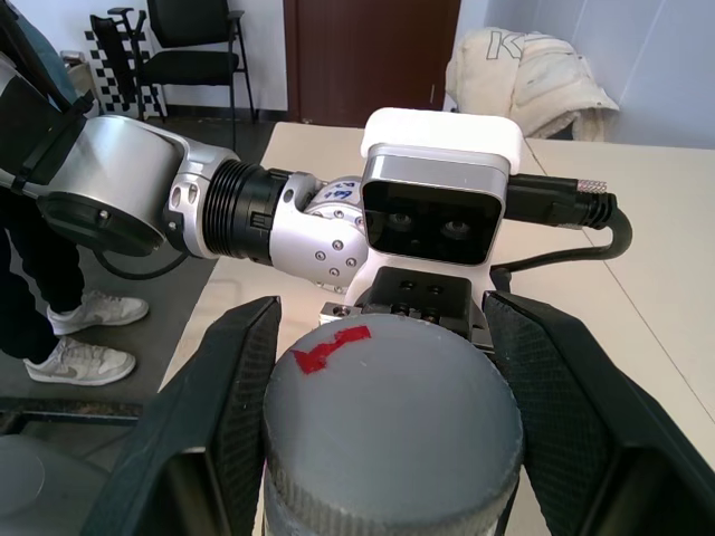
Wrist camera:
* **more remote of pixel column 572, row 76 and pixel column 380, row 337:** pixel column 572, row 76
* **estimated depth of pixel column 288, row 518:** 6.9 cm
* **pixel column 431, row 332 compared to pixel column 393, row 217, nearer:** pixel column 431, row 332
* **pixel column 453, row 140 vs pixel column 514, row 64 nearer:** pixel column 453, row 140
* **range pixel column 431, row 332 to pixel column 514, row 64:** 114.3 cm
